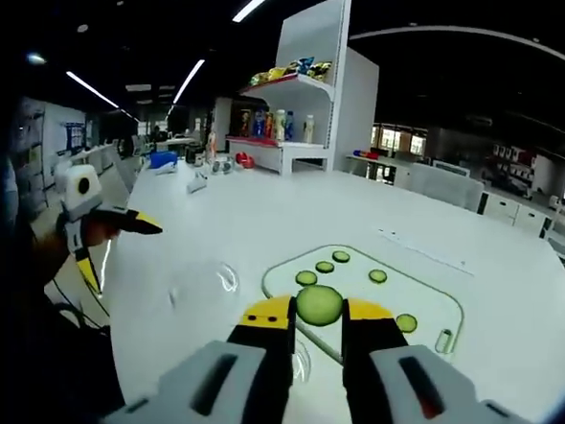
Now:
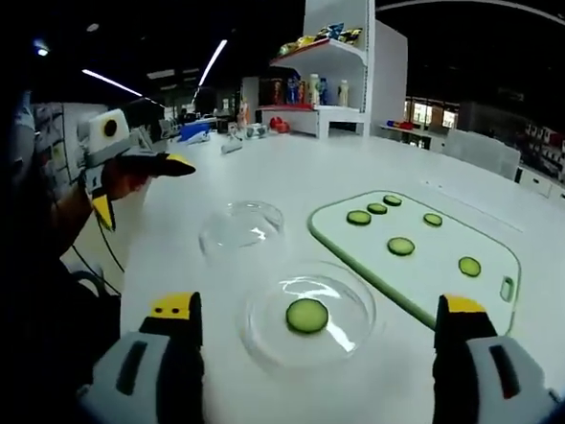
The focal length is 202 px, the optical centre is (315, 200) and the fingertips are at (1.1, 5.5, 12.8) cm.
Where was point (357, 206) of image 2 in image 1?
[306, 265]
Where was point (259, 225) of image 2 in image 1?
[217, 288]
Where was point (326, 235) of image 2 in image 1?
[275, 297]
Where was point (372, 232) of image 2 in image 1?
[316, 293]
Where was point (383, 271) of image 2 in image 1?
[322, 331]
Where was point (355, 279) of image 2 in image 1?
[298, 338]
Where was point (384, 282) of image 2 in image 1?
[321, 340]
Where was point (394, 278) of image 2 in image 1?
[330, 338]
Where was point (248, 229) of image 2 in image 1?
[208, 291]
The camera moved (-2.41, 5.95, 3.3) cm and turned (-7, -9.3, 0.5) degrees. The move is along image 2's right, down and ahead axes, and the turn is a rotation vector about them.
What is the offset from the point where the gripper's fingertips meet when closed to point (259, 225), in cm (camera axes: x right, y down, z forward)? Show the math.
In image 1: (217, 288)
Lens distortion: too large to triangulate
Estimated depth ≈ 26.2 cm
Right of the camera ≈ -7.6 cm
Down from the camera ≈ 3.4 cm
From the fingertips = (right, down, depth) - fingertips = (-7.6, 3.4, 26.2) - (1.1, 5.5, 12.8) = (-8.7, -2.1, 13.4) cm
Between the fingers? no
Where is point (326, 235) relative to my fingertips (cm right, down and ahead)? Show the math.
In image 1: (275, 297)
Lens distortion: too large to triangulate
Estimated depth ≈ 23.8 cm
Right of the camera = (x - centre x) · depth / focal length = (326 - 315) · 23.8 / 202 = 1.3 cm
Down from the camera = (y - centre y) · depth / focal length = (235 - 200) · 23.8 / 202 = 4.1 cm
From the fingertips = (right, down, depth) - fingertips = (1.3, 4.1, 23.8) - (1.1, 5.5, 12.8) = (0.2, -1.4, 11.0) cm
Between the fingers? no
